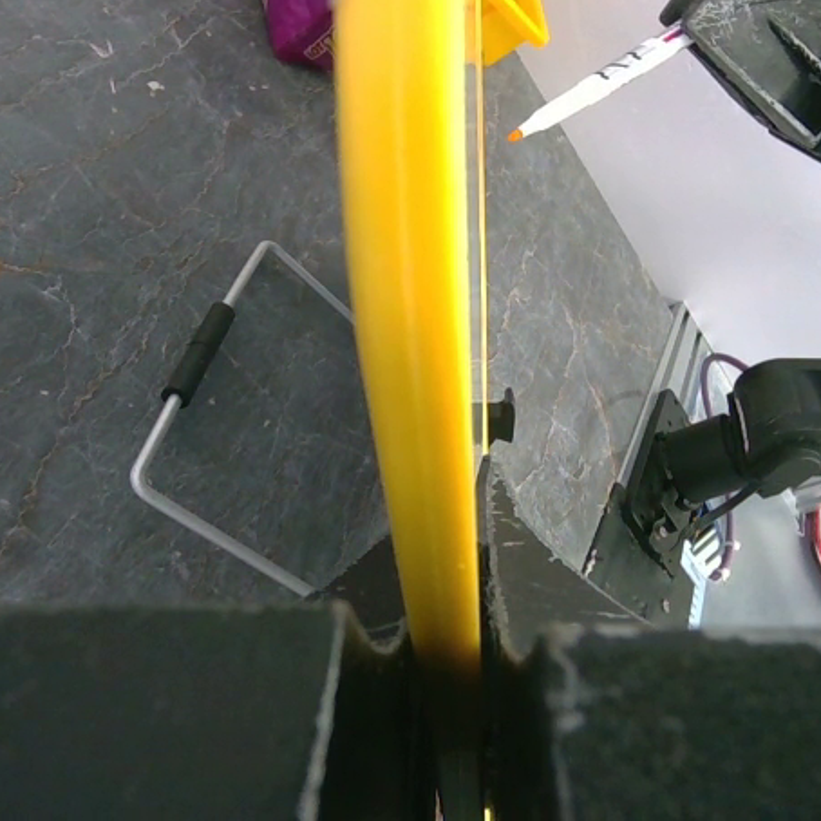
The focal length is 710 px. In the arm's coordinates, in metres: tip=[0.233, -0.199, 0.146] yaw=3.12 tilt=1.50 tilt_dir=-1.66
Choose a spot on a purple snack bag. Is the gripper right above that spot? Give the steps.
Purple snack bag: pixel (302, 35)
Going straight down, the gripper lands at: (149, 622)
Offset right in the image ~ -0.009 m (measured parallel to the ground, though from here the point appears right of the landing spot)
Offset up in the image ~ 0.314 m
Image right, in the arm's axes = (cos(yaw), sin(yaw)) = (cos(3.12), sin(3.12)) = (-1.000, 0.022)
Image up, in the arm's axes = (-sin(yaw), cos(yaw)) = (-0.022, -1.000)
Move = offset right * image right + offset up * image up = -0.009 * (-1.000, 0.022) + 0.314 * (-0.022, -1.000) = (0.002, -0.314) m
Goal = tip + move = (0.233, -0.199) + (0.002, -0.314) = (0.235, -0.513) m
Distance to move = sqrt(0.002**2 + (-0.314)**2) = 0.314 m
Lined up (within 0.02 m)? 0.314 >= 0.02, so no
